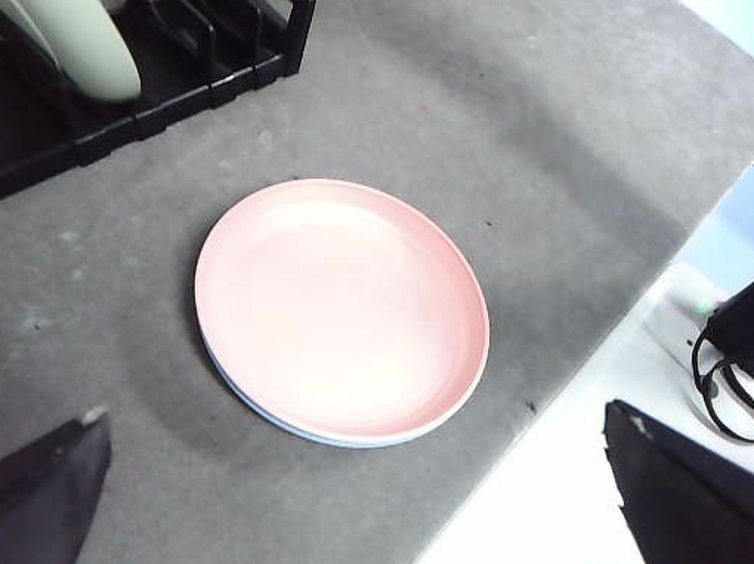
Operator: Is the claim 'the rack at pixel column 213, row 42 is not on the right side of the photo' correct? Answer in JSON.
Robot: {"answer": "yes"}
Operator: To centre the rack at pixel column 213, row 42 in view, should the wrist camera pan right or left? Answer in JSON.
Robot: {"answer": "left"}
